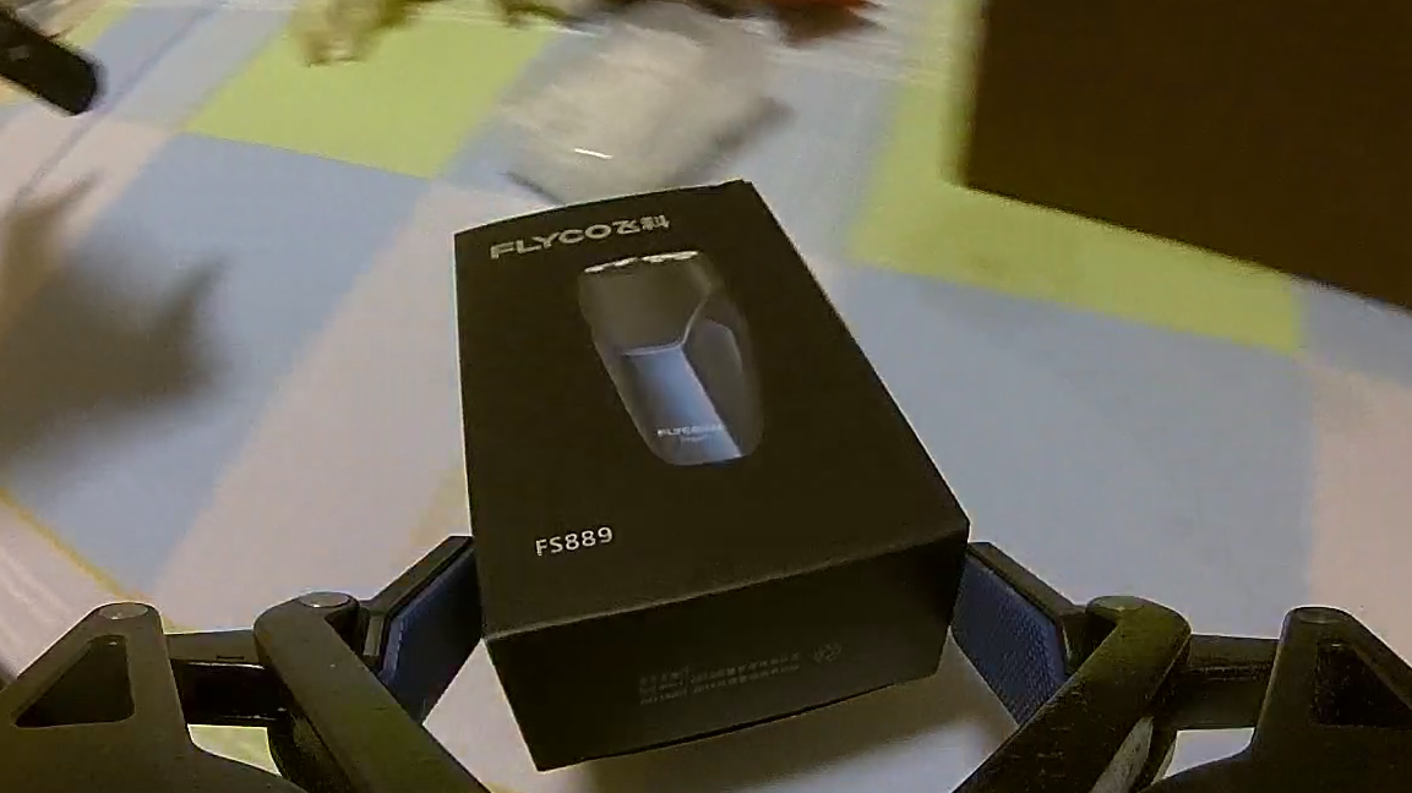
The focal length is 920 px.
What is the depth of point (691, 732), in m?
0.12
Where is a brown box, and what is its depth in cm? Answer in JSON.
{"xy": [1304, 28], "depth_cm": 18.4}
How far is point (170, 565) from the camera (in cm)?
21.3
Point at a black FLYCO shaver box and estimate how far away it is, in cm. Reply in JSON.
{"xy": [712, 525], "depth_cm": 11.5}
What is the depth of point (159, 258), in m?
0.29
